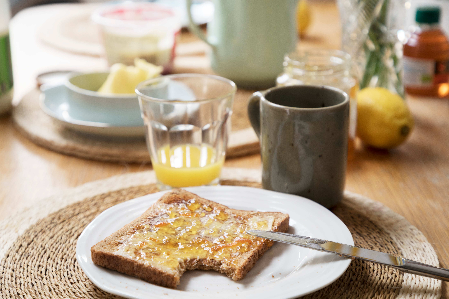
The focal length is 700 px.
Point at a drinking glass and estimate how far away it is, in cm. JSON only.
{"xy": [187, 126], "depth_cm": 67.3}
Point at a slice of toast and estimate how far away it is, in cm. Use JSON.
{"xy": [187, 240], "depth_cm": 55.7}
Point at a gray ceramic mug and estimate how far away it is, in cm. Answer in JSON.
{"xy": [302, 140], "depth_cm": 61.4}
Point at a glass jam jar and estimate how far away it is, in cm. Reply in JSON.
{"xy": [323, 75], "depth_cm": 71.7}
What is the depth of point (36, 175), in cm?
72.4
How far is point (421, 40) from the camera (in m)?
0.874
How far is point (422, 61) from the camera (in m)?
0.881
